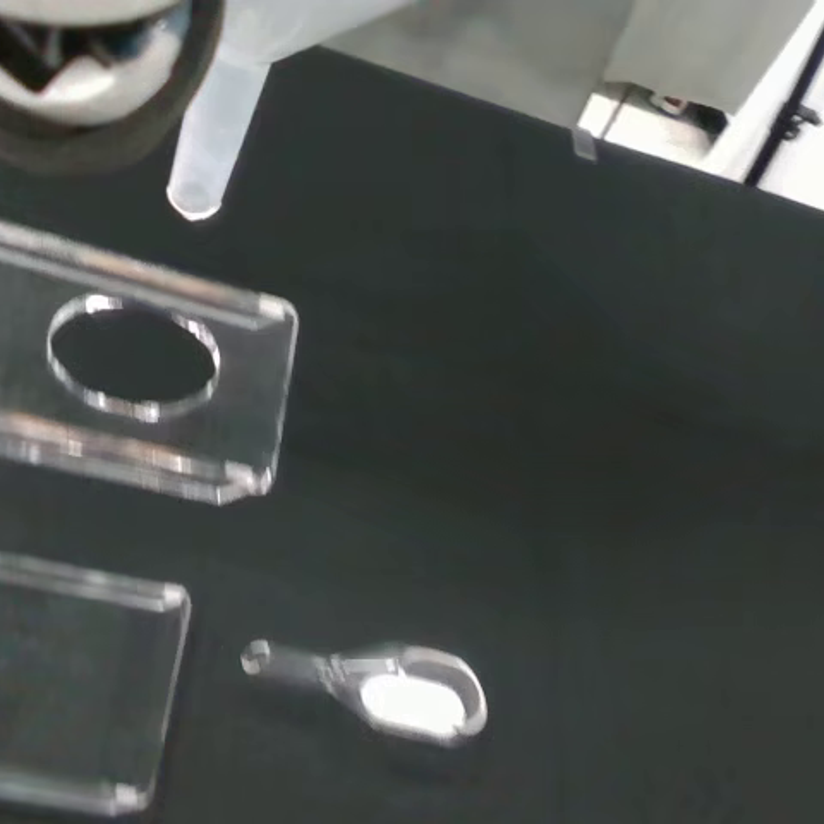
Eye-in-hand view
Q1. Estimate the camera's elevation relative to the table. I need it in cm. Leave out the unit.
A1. 39.8

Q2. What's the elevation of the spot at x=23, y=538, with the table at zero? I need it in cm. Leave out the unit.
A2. 0.0

